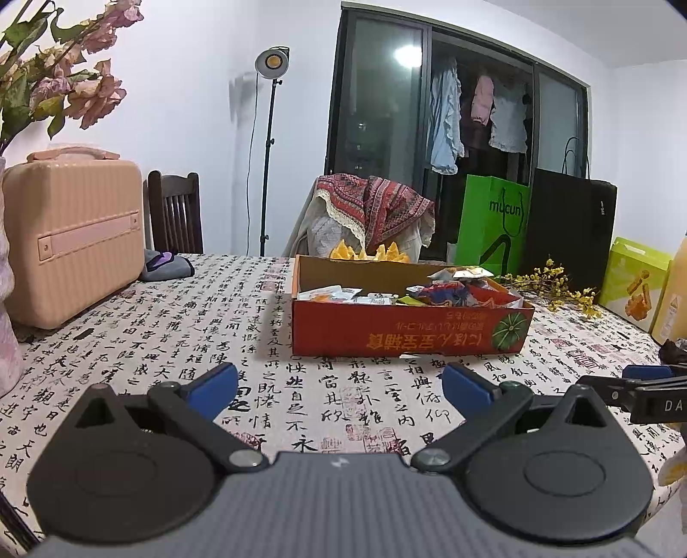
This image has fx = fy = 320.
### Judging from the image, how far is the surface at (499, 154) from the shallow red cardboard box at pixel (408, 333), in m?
3.45 m

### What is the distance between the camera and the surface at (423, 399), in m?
0.31 m

